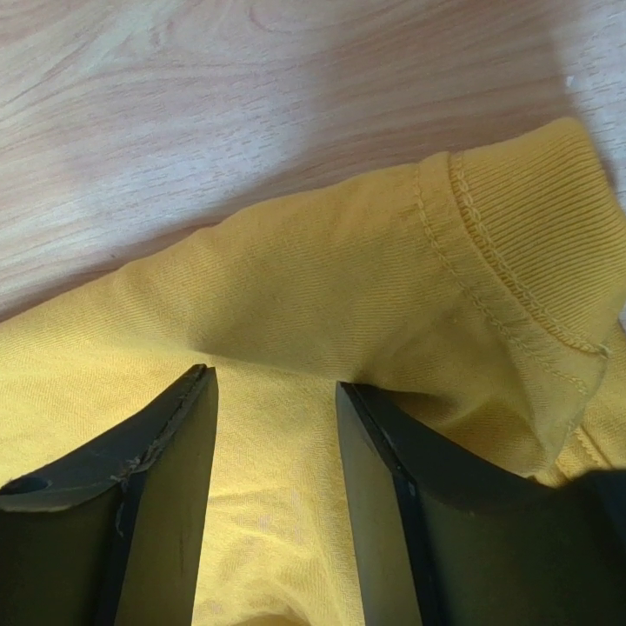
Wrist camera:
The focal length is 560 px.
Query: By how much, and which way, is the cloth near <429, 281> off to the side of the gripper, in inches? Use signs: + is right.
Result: 1.2
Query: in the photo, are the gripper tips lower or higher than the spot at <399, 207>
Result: lower
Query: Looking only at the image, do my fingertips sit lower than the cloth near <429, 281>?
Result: yes
